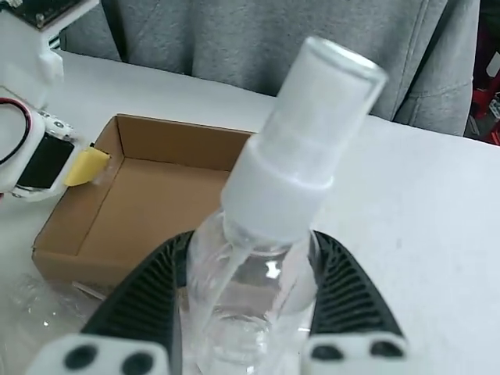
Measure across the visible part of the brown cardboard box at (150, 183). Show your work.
Physical span ≈ 16.0 cm
Edge pixels: (88, 284), (187, 124)
Span in the image = √((187 − 88)² + (284 − 124)²) = 188 px
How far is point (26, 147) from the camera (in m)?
0.197
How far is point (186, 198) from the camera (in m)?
0.337
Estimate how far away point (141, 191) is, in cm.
33.7
